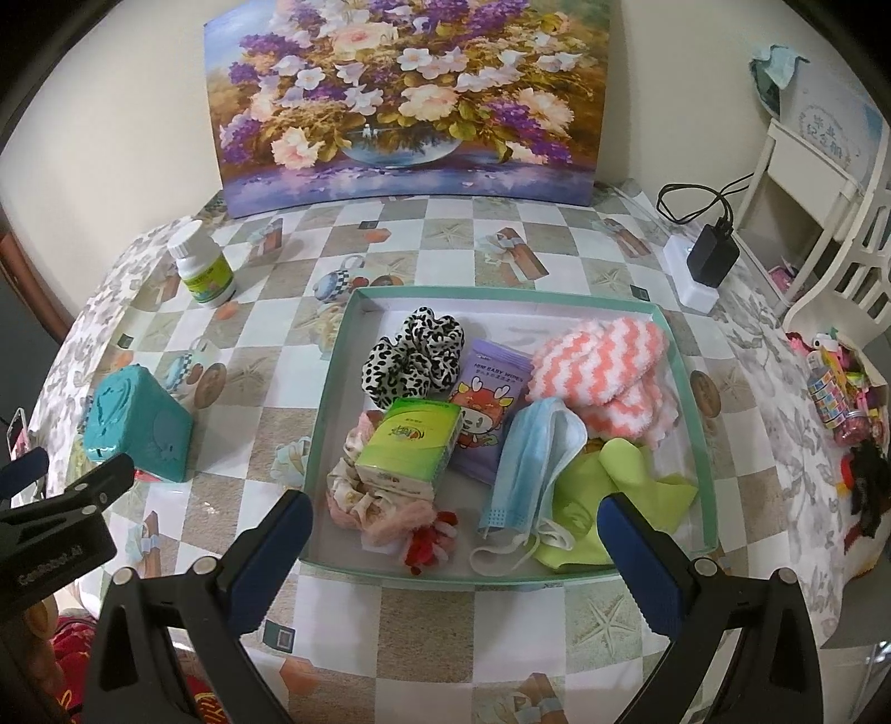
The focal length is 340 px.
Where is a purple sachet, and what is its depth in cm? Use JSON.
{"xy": [493, 380], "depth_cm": 25.5}
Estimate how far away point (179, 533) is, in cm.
20.9
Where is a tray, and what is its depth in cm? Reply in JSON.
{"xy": [515, 318], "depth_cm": 31.3}
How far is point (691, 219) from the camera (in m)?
0.451
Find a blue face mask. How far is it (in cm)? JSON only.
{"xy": [546, 436], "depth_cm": 20.3}
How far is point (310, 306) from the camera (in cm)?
33.2
